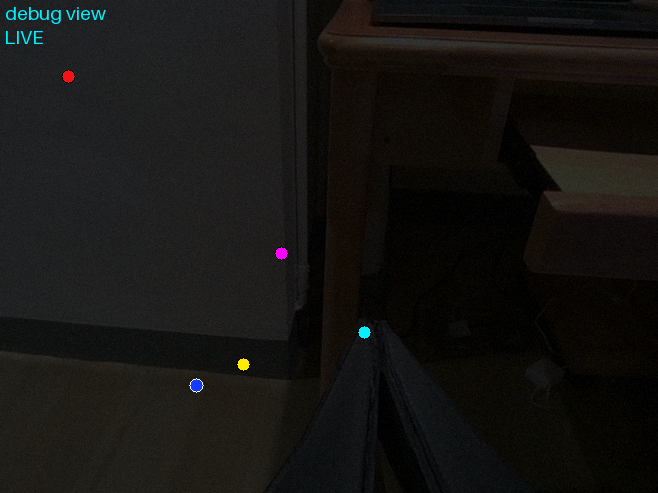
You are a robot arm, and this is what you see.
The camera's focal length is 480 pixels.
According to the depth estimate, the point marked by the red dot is 71 cm from the camera.
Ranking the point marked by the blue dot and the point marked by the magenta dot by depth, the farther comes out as the point marked by the blue dot.
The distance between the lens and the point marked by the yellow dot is 104 cm.
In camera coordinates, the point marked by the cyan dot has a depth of 9 cm.
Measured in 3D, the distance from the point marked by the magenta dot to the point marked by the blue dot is 39 cm.
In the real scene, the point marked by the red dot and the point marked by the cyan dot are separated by 79 cm, point to point.
